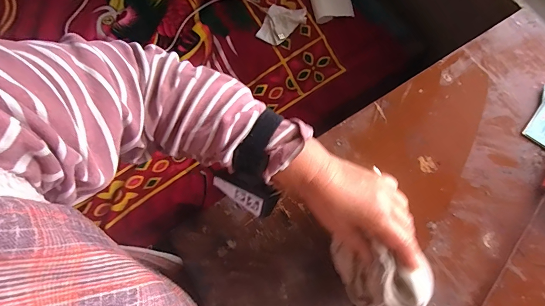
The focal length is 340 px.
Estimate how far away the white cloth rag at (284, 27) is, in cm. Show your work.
Opposite edges: (289, 8), (273, 46)
Actual size ~ 8.8 cm
Size in the image = sqrt((289 - 273)**2 + (46 - 8)**2) = 41 px
Distance = focal length * actual size / size in the image = 340 * 8.8 / 41 = 73.0 cm
